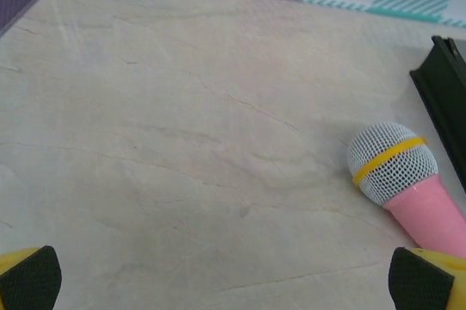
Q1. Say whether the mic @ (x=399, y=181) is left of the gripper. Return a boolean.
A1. False

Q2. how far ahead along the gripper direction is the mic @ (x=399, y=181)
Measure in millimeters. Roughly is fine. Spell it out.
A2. One hundred three millimetres

